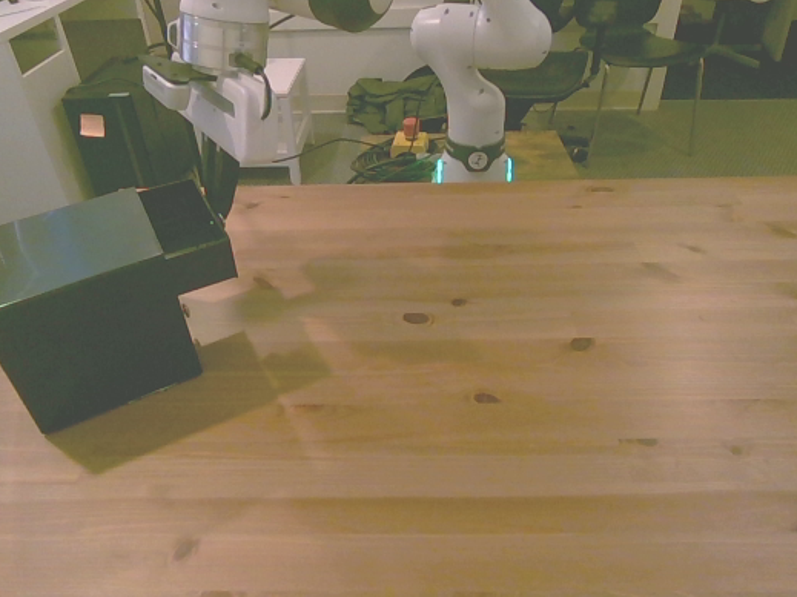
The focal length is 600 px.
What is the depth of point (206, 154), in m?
0.664
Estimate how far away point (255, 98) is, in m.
0.556
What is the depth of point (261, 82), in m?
0.550
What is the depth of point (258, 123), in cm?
56.3
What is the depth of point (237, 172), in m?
0.653
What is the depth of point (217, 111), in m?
0.605
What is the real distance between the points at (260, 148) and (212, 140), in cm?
11.4
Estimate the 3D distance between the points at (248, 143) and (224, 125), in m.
0.049
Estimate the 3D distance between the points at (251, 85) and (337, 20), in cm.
11.1
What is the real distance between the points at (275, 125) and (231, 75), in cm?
6.5
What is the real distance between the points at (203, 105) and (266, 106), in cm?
11.4
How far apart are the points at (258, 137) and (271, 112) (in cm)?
2.6
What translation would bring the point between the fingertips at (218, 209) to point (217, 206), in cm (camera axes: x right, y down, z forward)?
0.5, -0.3, -2.5
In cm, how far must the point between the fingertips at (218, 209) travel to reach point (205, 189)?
2.8
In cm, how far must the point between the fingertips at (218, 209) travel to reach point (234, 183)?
4.9
